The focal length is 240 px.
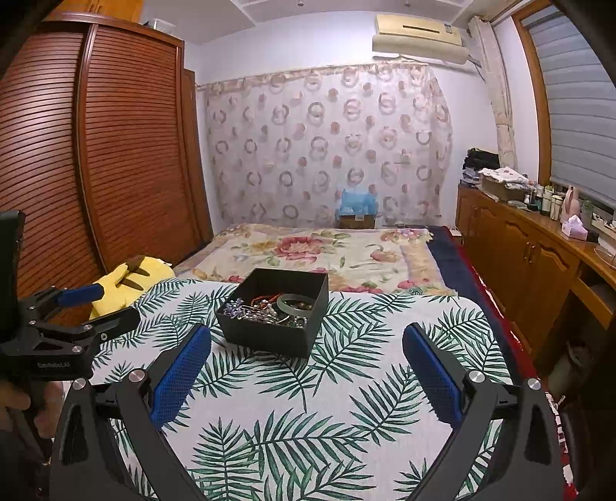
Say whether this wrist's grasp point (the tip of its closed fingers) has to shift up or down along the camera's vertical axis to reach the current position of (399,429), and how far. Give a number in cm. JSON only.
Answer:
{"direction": "down", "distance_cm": 13.6}

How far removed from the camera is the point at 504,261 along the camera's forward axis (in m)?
1.150

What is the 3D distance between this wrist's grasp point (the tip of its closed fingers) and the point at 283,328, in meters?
0.150

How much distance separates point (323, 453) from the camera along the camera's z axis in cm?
17.2

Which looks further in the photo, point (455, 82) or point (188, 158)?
point (455, 82)

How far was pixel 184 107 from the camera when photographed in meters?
1.102

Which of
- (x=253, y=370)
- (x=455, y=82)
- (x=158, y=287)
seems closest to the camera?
(x=253, y=370)

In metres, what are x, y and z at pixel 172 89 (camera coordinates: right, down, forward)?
(-0.792, -1.002, 0.960)

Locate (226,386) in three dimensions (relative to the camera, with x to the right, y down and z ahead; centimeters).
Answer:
(-10.0, 15.6, 25.2)

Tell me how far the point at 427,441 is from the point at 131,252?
1204 millimetres

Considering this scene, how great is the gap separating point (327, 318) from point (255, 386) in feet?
0.506

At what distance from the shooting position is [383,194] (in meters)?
2.031

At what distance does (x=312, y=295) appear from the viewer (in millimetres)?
385

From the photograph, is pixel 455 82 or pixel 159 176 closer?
pixel 159 176

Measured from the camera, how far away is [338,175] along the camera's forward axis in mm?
2053

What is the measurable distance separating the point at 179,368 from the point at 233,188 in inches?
94.80

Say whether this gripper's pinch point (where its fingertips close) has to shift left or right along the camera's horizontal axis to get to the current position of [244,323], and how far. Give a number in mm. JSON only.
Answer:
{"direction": "left", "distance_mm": 80}

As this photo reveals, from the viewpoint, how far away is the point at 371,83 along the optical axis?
160.5 centimetres

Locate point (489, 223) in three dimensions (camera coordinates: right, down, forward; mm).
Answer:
(1338, -267, 1350)

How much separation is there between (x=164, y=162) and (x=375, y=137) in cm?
168.3

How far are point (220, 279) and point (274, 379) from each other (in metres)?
0.849

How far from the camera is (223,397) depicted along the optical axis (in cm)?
23.8

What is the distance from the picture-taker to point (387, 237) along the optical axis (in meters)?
1.329

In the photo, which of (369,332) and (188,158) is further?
(188,158)

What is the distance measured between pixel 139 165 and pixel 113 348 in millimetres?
970

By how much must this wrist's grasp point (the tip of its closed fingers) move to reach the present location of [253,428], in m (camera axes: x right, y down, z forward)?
(-0.058, 0.142, 0.072)

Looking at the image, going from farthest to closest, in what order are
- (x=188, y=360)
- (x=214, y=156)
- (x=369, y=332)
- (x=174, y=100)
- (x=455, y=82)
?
(x=214, y=156) → (x=455, y=82) → (x=174, y=100) → (x=369, y=332) → (x=188, y=360)
